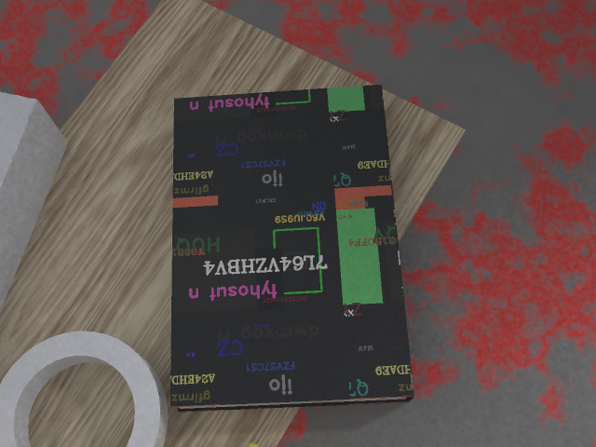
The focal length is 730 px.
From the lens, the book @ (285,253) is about four hundred seventy-six millimetres away.
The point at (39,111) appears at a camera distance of four hundred eighty-seven millimetres.
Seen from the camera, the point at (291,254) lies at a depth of four hundred seventy-five millimetres.
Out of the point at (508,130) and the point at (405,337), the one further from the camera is the point at (508,130).
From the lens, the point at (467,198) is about five hundred fifteen millimetres away.
